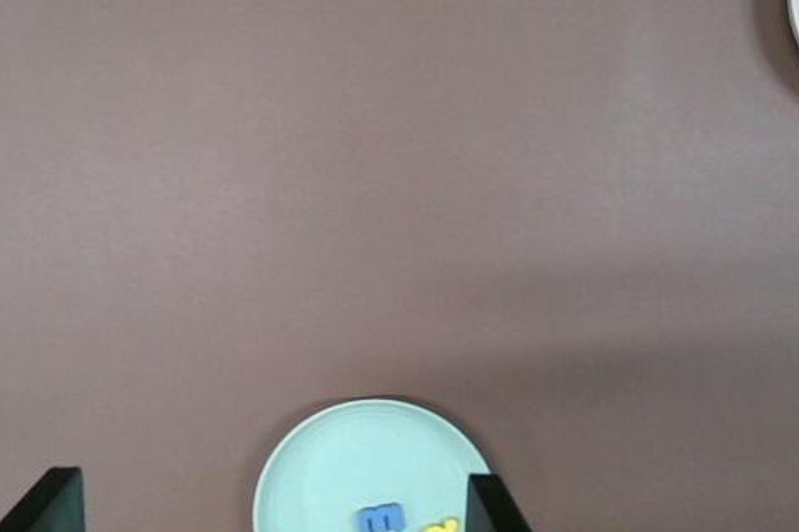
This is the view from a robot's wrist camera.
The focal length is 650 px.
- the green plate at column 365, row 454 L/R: right
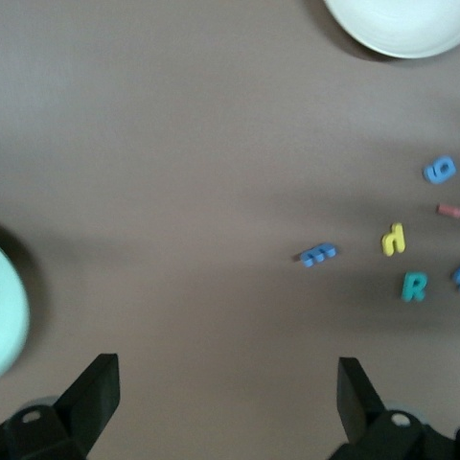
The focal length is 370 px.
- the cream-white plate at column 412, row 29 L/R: right
